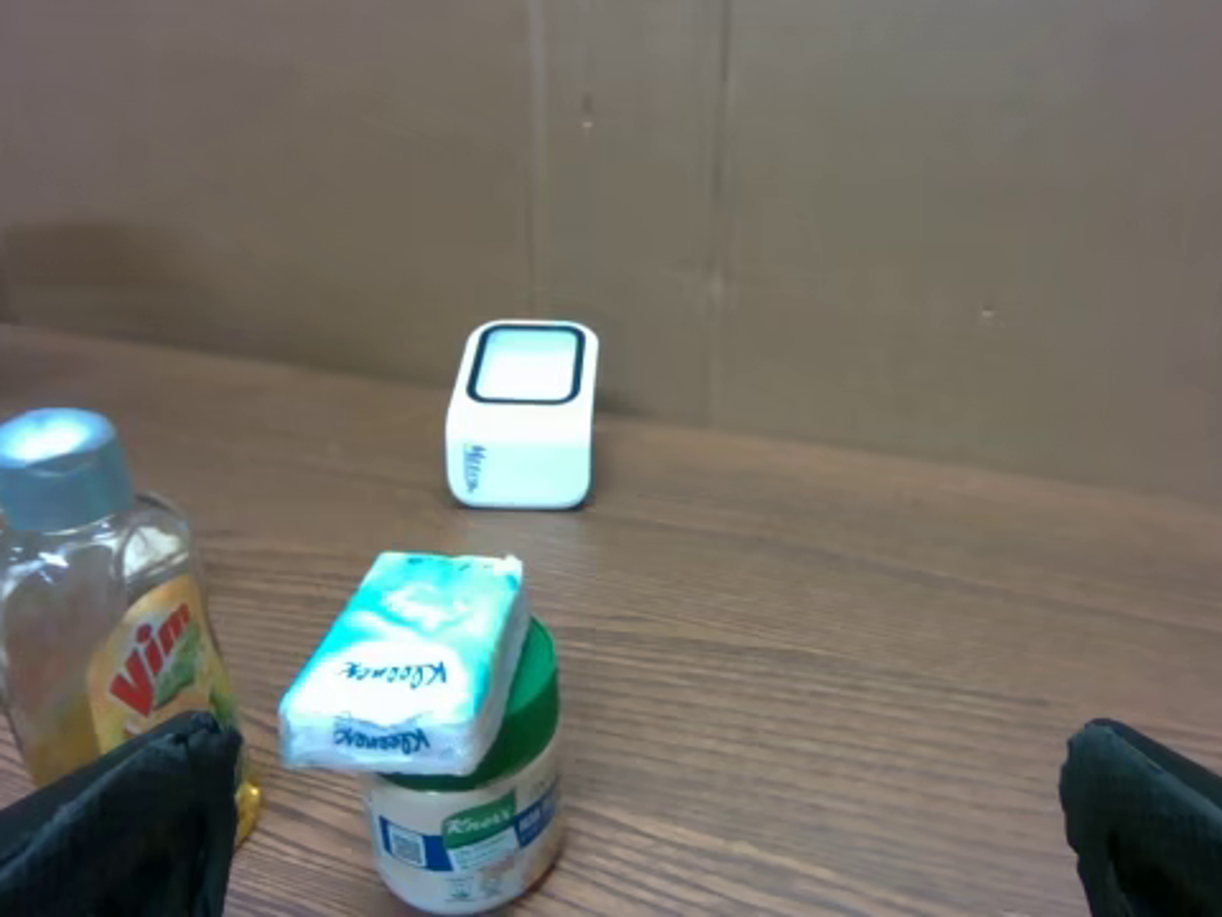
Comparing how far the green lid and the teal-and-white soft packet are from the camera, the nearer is the teal-and-white soft packet.
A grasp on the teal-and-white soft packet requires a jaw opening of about 5.5 centimeters.
